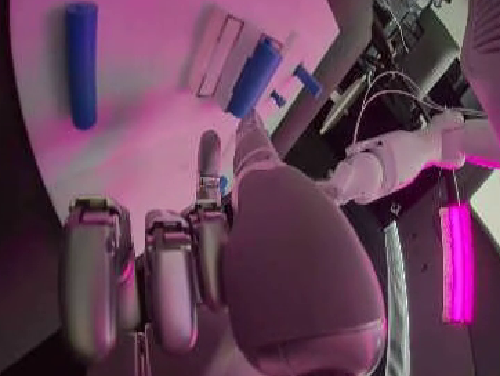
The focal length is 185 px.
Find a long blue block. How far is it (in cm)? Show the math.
Pixel: (255, 73)
Opposite edges: (242, 70), (267, 85)
Apparent size = √((267 − 242)² + (85 − 70)²) = 29 px
Actual size ≈ 2.4 cm
Depth = focal length × actual size / apparent size = 185 × 2.4 / 29 = 15.3 cm
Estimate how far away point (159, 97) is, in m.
0.12
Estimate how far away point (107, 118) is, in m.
0.10
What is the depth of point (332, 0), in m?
0.17
